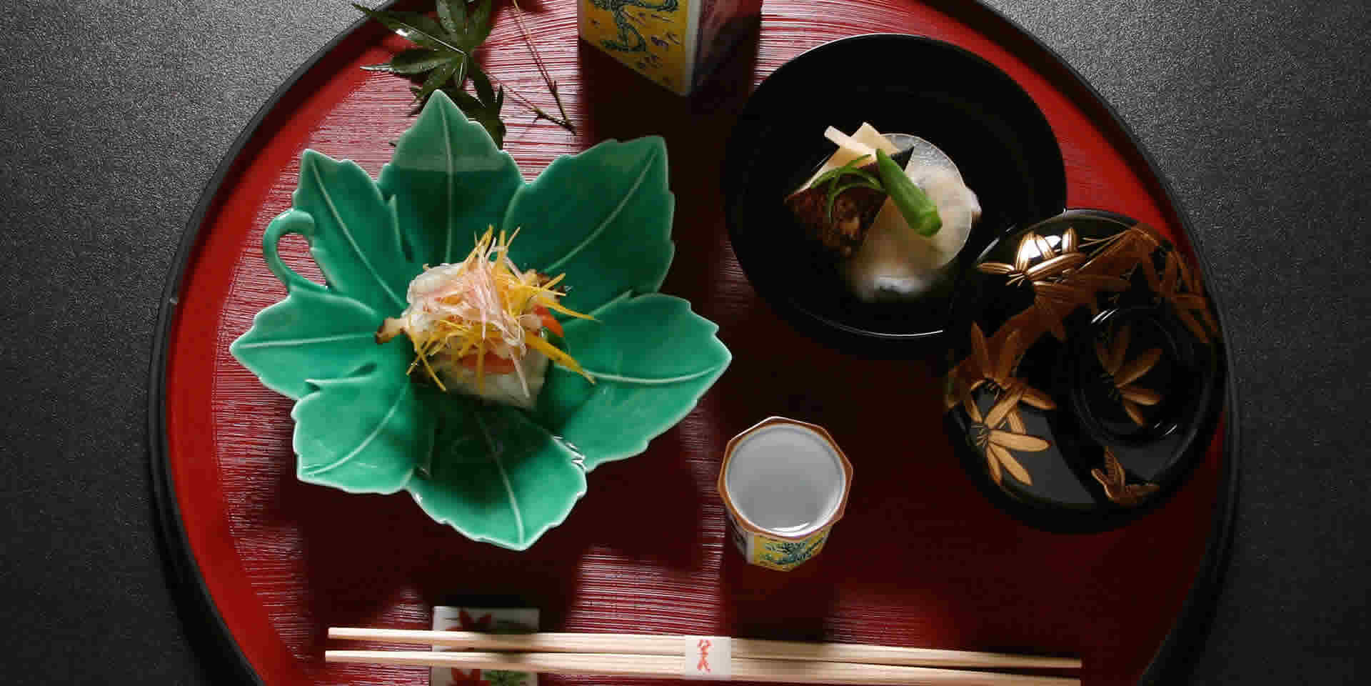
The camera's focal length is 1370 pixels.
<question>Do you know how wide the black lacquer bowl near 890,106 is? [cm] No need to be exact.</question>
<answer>12 cm</answer>
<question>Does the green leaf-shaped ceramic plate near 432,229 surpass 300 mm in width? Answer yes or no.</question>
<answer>No</answer>
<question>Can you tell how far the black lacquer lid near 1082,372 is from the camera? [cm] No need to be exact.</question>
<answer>40 cm</answer>
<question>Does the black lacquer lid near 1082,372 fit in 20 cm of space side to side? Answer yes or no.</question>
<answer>Yes</answer>
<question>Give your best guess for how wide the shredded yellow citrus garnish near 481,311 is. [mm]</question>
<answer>67 mm</answer>
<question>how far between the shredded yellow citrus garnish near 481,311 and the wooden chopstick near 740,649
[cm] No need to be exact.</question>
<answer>14 cm</answer>
